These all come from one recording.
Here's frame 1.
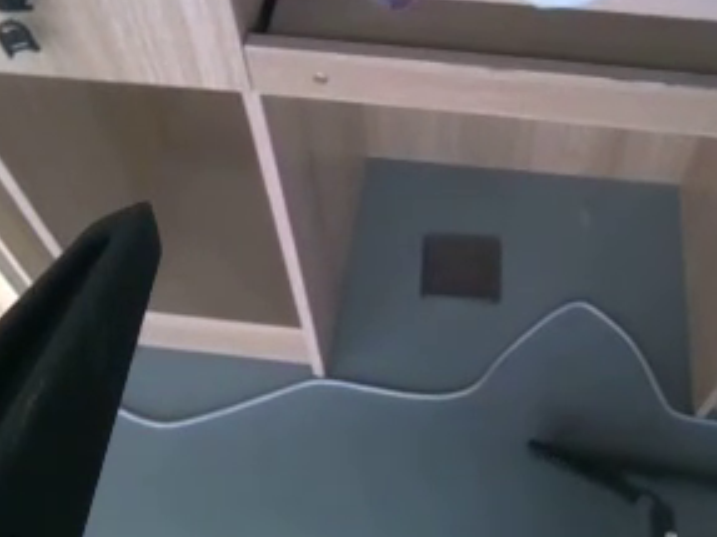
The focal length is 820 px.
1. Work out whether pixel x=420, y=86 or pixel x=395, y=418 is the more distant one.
That's pixel x=395, y=418.
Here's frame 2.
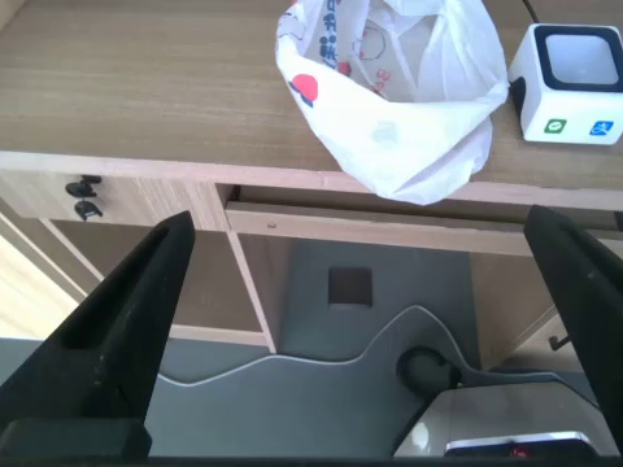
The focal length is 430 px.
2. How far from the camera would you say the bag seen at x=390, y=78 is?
The bag seen at x=390, y=78 sits about 501 millimetres away.
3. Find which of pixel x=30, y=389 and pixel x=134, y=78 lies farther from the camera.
Pixel x=134, y=78 sits farther back.
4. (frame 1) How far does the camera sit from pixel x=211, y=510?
I'd say 1048 millimetres.
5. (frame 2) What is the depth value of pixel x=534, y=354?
Estimated at 869 millimetres.
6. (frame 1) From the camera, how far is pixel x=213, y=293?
Around 1066 millimetres.
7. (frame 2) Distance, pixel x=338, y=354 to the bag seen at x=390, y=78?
I get 716 millimetres.
